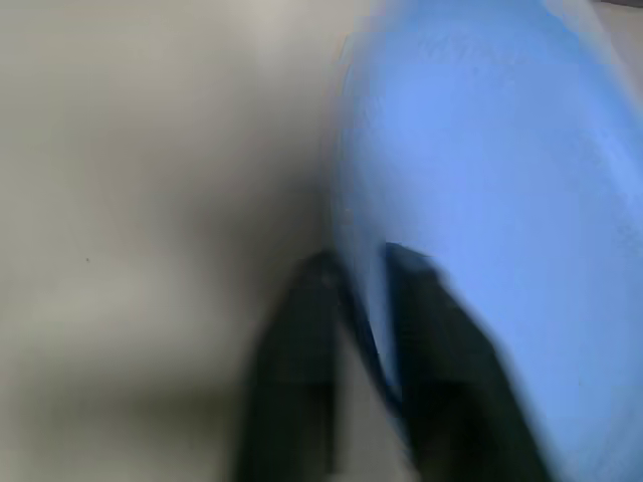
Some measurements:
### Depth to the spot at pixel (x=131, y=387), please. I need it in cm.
8.1

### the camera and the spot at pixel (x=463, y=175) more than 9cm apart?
Yes

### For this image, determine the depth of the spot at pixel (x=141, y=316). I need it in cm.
8.5

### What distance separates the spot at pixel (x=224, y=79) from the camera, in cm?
11.0

